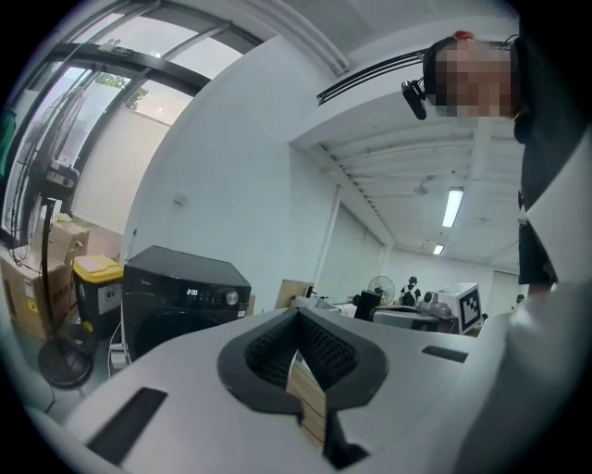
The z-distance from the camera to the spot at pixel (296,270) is 194.1 centimeters.
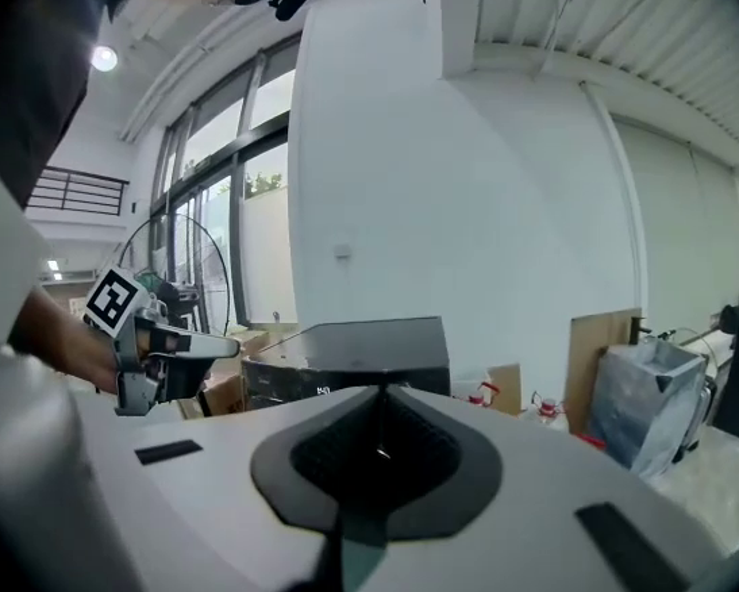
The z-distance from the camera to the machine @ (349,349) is 59.1 centimeters.
